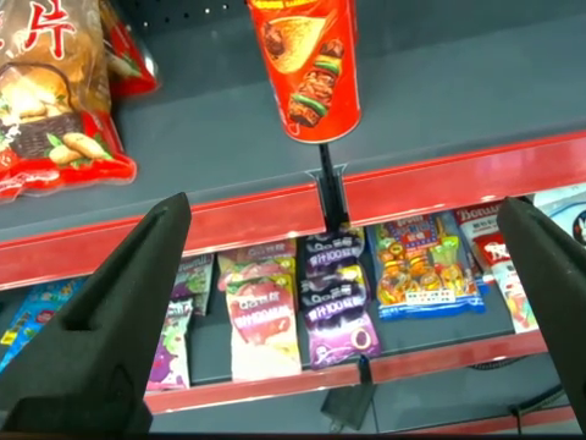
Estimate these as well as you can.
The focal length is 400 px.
1. depth from camera for the spot at pixel (x=247, y=170)
321mm
2. Find the depth of the spot at pixel (x=553, y=125).
279mm
3. Depth of the spot at pixel (x=468, y=152) from the viewer?
283mm
4. Relative to the camera, is the spot at pixel (x=159, y=176) farther off than the spot at pixel (x=556, y=247)? Reply YES or NO.
YES
5. How far apart, point to point, are the spot at pixel (x=468, y=152) and the spot at pixel (x=247, y=170)?
168mm
